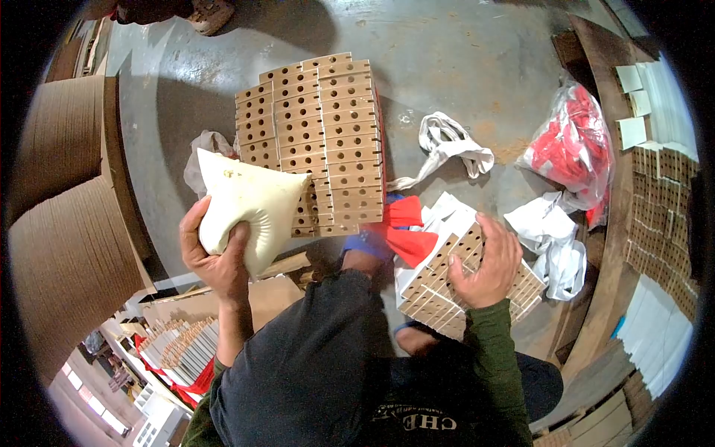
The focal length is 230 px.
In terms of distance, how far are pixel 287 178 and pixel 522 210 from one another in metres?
0.481

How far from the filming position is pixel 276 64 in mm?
382

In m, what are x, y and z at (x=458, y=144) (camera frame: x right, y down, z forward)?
(0.182, -0.152, 0.368)

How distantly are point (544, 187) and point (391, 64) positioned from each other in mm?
432

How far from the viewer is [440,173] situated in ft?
1.404

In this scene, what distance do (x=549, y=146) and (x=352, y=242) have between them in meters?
0.450

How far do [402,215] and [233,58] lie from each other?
545mm

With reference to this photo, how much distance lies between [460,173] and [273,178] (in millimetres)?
365

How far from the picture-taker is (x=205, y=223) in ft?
0.588

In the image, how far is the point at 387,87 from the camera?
1.254 feet

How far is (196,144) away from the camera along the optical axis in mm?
397

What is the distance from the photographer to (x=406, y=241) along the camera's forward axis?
0.315 m

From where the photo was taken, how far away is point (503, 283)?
26.3cm

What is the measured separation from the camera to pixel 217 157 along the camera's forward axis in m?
0.168

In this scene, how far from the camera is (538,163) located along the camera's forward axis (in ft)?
1.119

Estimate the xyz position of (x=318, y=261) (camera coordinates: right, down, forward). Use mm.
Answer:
(-89, 72, 496)

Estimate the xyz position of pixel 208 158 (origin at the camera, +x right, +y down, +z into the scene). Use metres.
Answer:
(-0.134, -0.062, 0.165)
